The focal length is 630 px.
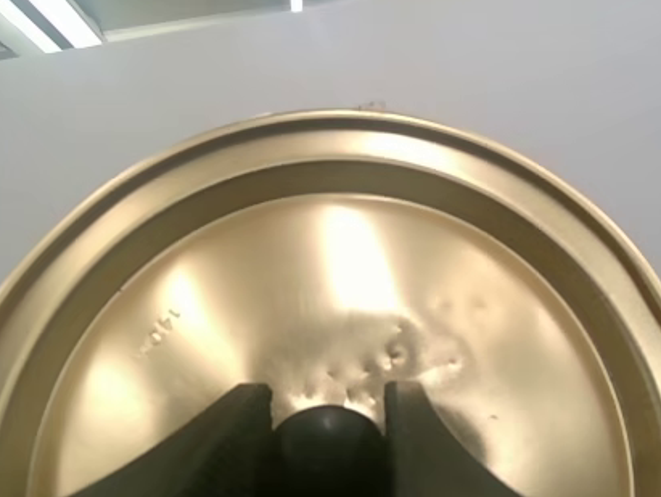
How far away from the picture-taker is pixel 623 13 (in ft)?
1.22

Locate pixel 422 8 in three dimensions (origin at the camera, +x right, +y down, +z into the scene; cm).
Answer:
(5.5, -14.4, 37.3)

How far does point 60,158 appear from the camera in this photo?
0.35m

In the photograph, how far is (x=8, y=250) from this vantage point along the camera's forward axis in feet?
1.10

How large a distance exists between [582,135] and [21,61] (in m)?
0.32

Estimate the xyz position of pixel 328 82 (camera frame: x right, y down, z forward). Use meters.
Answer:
(0.000, -0.094, 0.360)

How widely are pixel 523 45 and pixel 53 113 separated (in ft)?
0.88

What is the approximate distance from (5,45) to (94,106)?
298.1cm

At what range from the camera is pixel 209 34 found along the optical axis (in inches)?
14.57

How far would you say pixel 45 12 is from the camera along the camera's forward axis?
8.677 ft

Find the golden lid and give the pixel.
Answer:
[336, 242]

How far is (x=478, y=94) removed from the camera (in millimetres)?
359

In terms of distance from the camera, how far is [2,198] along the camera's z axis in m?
0.34

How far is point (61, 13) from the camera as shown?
270.1 centimetres

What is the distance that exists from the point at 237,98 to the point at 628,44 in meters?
0.24
